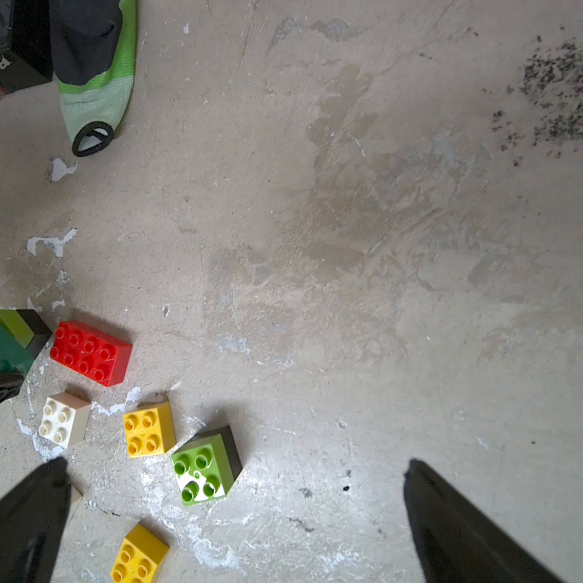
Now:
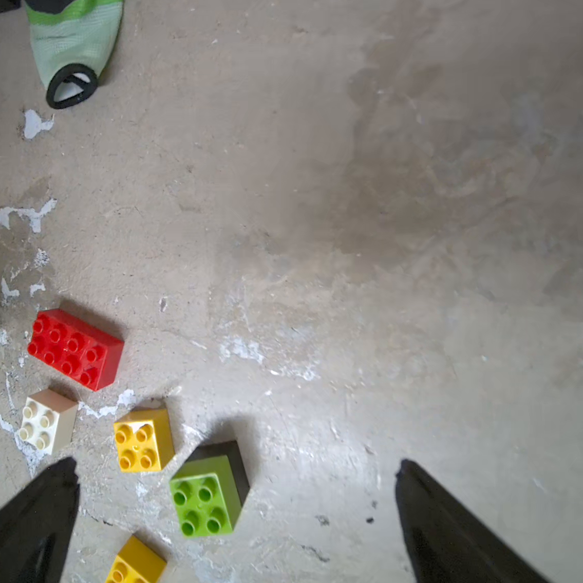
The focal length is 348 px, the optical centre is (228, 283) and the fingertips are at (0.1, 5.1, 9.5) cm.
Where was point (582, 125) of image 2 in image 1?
[483, 152]
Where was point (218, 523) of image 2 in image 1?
[213, 488]
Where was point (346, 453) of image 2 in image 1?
[322, 428]
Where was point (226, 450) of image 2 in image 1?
[220, 431]
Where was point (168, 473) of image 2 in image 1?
[170, 456]
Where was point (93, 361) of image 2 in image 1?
[106, 360]
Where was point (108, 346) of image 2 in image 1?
[119, 347]
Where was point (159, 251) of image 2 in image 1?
[162, 267]
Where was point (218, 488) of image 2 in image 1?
[212, 458]
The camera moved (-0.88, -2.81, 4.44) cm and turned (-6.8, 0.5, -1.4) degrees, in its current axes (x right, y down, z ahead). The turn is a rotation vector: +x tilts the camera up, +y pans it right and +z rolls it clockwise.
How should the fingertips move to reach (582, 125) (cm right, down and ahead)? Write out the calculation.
Match in image 1: (483, 152)
Lens distortion: small
Without the rotation = (483, 152) rotated by (6.8, -0.5, 1.4) degrees = (495, 110)
Disparity in x = 495 - 582 = -87 px
Pixels from centre = 495 - 228 = 267 px
Depth = (focal length × move right - pixels from centre × move ahead) / disparity = (348 × (-0.88) - 267 × 4.44) / (-87) = (-306.24 - 1185.48) / (-87) = -1491.72 / (-87) = 17.1 cm
Right of the camera ≈ 17.5 cm
Down from the camera ≈ -7.3 cm
From the fingertips = (right, down, depth) - fingertips = (17.5, -7.3, 17.1) - (0.1, 5.1, 9.5) = (17.4, -12.4, 7.6) cm
Between the fingers? no
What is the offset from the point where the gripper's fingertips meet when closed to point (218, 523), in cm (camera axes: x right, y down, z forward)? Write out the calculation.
Match in image 1: (213, 488)
Lens distortion: small
Without the rotation = (213, 488) rotated by (6.8, -0.5, 1.4) degrees = (207, 435)
Disparity in y = 435 - 523 = -88 px
Pixels from centre = 435 - 283 = 152 px
Depth = (focal length × move down - pixels from centre × move ahead) / disparity = (348 × (-2.81) - 152 × 4.44) / (-88) = (-977.88 - 674.88) / (-88) = -1652.76 / (-88) = 18.8 cm
Right of the camera ≈ -0.5 cm
Down from the camera ≈ 12.1 cm
From the fingertips = (right, down, depth) - fingertips = (-0.5, 12.1, 18.8) - (0.1, 5.1, 9.5) = (-0.6, 7.0, 9.3) cm
Between the fingers? no
